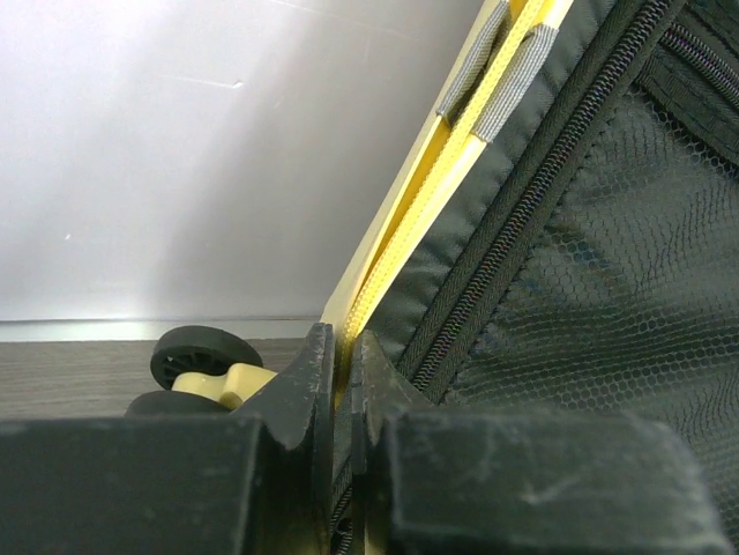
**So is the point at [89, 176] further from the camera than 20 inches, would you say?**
no

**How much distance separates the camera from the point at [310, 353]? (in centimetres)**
12.0 centimetres

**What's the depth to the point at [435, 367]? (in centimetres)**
17.6 centimetres

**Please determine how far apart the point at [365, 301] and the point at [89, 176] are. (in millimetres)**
210 millimetres

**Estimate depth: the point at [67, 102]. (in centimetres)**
22.9 centimetres

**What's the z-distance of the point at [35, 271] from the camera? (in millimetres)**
303 millimetres

